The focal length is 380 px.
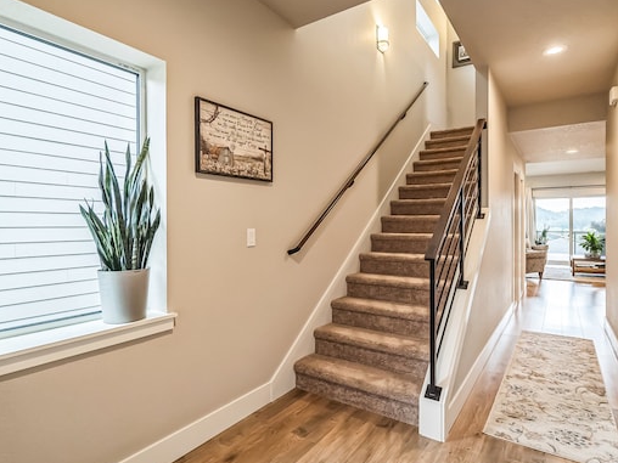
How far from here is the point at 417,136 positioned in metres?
4.82

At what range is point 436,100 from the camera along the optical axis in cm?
562

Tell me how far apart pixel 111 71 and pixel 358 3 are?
1454 millimetres

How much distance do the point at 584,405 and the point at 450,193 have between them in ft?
5.47

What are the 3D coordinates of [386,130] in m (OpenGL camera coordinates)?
(0.82, 1.06, -3.94)

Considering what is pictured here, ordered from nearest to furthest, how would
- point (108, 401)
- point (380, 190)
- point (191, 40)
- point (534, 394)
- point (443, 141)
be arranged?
point (108, 401), point (191, 40), point (534, 394), point (380, 190), point (443, 141)

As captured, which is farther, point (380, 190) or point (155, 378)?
point (380, 190)

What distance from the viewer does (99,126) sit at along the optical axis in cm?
178

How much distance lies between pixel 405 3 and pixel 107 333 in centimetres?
470

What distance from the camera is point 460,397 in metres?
2.34

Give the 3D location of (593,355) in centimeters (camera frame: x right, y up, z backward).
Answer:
(258, -112, -330)

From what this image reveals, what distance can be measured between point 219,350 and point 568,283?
8.05 metres

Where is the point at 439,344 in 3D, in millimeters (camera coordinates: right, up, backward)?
(797, -688, -2258)

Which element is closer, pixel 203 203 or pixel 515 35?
pixel 203 203

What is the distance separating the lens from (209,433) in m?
2.07

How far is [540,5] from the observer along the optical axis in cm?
236

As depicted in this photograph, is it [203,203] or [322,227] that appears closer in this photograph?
[203,203]

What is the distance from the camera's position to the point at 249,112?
7.54 feet

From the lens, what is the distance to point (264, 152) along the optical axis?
2.38 metres

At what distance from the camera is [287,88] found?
260cm

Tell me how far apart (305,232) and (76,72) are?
162 centimetres

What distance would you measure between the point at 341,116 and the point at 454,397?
2279 mm

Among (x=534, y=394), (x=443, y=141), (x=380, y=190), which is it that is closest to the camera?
(x=534, y=394)
